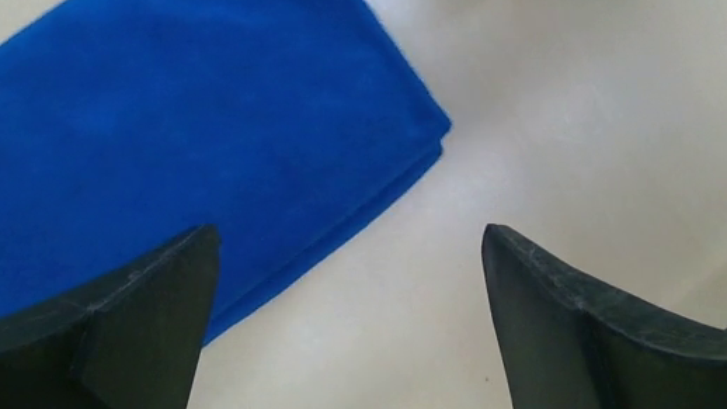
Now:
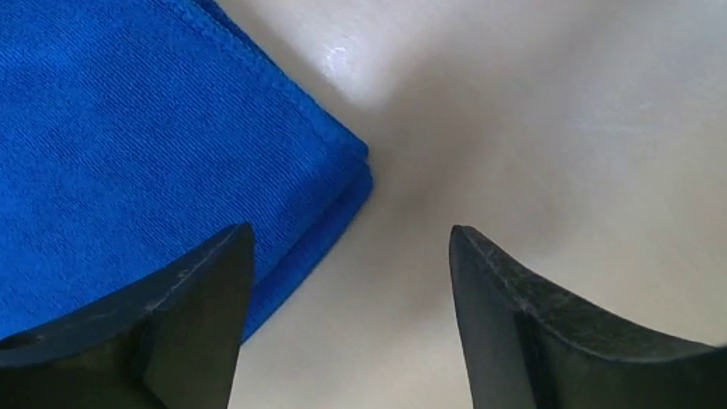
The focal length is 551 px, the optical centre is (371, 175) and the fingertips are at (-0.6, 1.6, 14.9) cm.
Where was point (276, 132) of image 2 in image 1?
[395, 104]
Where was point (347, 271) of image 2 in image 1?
[404, 215]
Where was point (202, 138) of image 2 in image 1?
[344, 99]
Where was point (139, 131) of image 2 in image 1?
[300, 84]
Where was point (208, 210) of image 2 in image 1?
[333, 150]
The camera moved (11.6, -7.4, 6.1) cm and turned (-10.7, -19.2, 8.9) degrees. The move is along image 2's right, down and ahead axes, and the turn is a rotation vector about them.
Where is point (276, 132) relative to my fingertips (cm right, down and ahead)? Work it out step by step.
Match in image 1: (395, 104)
Lens distortion: small
With the camera's turn undone = (395, 104) rotated by (10.7, 19.2, -8.9) degrees = (574, -33)
Parallax in x = 574 - 276 = 298 px
Pixels from centre = 574 - 371 = 203 px
Depth = (focal length * move right - pixels from centre * move ahead) / parallax = (551 * 11.6 - 203 * 6.1) / 298 = (6391.6 - 1238.3) / 298 = 5153.3 / 298 = 17.3 cm
Right of the camera = (x - centre x) * depth / focal length = (276 - 371) * 17.3 / 551 = -3.0 cm
Down from the camera = (y - centre y) * depth / focal length = (132 - 175) * 17.3 / 551 = -1.4 cm
From the fingertips = (right, down, depth) - fingertips = (-3.0, -1.4, 17.3) - (-0.6, 1.6, 14.9) = (-2.4, -3.0, 2.4) cm
Between the fingers? no
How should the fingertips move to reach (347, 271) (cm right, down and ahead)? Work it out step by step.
Match in image 1: (404, 215)
Lens distortion: small
With the camera's turn undone = (404, 215) rotated by (10.7, 19.2, -8.9) degrees = (599, 89)
Parallax in x = 599 - 347 = 252 px
Pixels from centre = 599 - 371 = 228 px
Depth = (focal length * move right - pixels from centre * move ahead) / parallax = (551 * 11.6 - 228 * 6.1) / 252 = (6391.6 - 1390.8) / 252 = 5000.8 / 252 = 19.8 cm
Right of the camera = (x - centre x) * depth / focal length = (347 - 371) * 19.8 / 551 = -0.9 cm
Down from the camera = (y - centre y) * depth / focal length = (271 - 175) * 19.8 / 551 = 3.4 cm
From the fingertips = (right, down, depth) - fingertips = (-0.9, 3.4, 19.8) - (-0.6, 1.6, 14.9) = (-0.3, 1.8, 4.9) cm
Between the fingers? no
